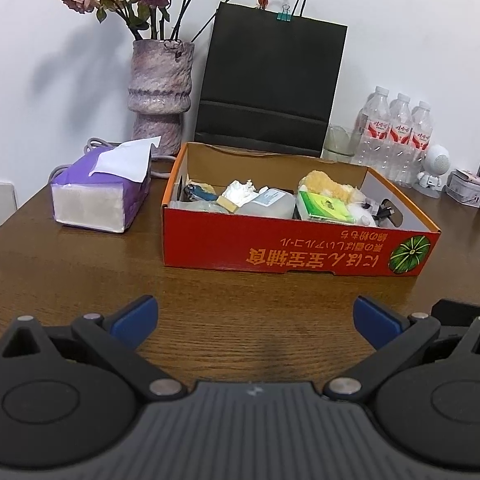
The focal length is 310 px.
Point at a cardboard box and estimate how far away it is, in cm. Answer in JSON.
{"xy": [197, 240], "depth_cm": 29.8}
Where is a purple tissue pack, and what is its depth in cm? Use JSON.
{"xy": [101, 200], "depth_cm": 32.4}
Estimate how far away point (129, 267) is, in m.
0.303
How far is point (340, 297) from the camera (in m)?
0.316
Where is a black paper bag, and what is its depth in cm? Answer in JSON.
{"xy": [270, 78], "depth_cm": 53.7}
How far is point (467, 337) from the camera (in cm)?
7.0
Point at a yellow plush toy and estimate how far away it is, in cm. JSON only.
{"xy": [318, 182], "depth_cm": 41.1}
